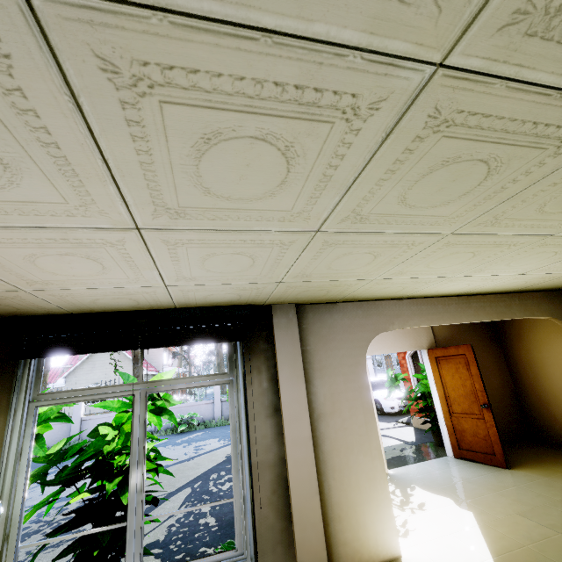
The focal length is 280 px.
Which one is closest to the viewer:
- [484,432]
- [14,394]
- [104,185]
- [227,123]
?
[227,123]

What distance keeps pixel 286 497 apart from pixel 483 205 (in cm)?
318

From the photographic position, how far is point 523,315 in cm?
445

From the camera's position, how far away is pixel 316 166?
115 cm

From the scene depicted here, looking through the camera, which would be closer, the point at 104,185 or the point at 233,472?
the point at 104,185

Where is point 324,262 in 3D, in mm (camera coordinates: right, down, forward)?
(350, -145, 2264)

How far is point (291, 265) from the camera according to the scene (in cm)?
224

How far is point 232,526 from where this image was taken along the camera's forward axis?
466 centimetres

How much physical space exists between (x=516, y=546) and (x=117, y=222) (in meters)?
4.76

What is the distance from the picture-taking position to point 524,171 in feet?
4.43

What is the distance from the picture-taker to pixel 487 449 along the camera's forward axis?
506 cm

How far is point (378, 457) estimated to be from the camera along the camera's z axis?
325cm

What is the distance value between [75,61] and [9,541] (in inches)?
145

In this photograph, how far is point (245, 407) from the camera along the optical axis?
10.1 feet

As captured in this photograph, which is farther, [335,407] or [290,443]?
[335,407]

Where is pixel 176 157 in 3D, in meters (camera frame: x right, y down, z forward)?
(-0.38, -0.45, 1.03)

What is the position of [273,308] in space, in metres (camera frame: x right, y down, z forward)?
(-0.09, 0.34, 3.46)

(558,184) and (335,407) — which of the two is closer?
(558,184)

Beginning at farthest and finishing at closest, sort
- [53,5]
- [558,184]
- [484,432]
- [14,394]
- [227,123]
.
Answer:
[484,432], [14,394], [558,184], [227,123], [53,5]

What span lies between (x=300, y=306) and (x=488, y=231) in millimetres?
2136

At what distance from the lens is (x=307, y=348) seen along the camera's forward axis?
11.4 ft

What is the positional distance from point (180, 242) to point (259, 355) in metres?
2.01

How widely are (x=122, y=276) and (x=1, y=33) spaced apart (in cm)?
162
